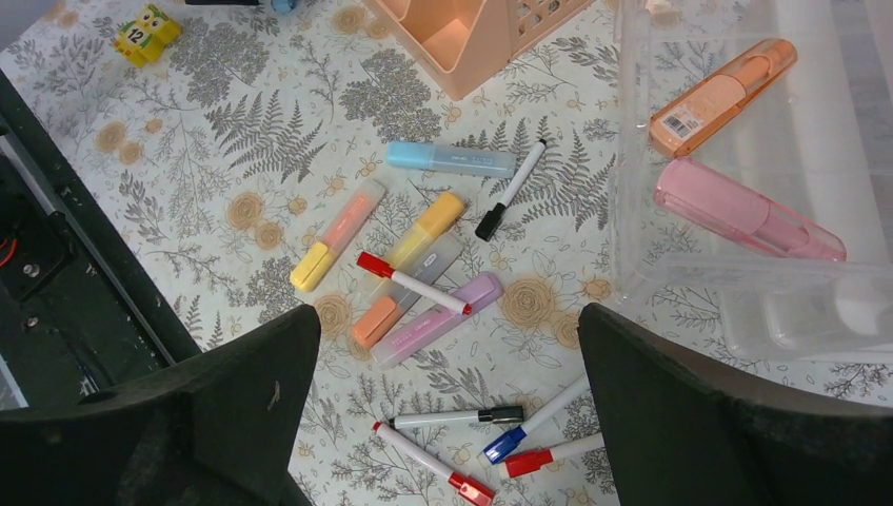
> In order to align with the red-capped marker at pixel (370, 263), should the arm translate left or right? Format: JSON
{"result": "left"}
> If the gripper moves 5.3 inches in the direction it points, is it still short of the yellow highlighter at pixel (339, 234), or not? Format: JSON
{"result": true}
> The yellow highlighter at pixel (339, 234), left of the hand or right of it? Format: JSON
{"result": "left"}
> Relative to the gripper, how far over to the left or right is the yellow cap at pixel (317, 263) in inches? Format: JSON Use signs: + is left.
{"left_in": 4.6}
> With 3 inches more along my pointing direction, would I still be short of the red-capped marker at pixel (370, 263)? Format: JSON
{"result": true}
> Camera distance of the purple highlighter at pixel (438, 320) in inches? Format: JSON
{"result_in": 14.4}
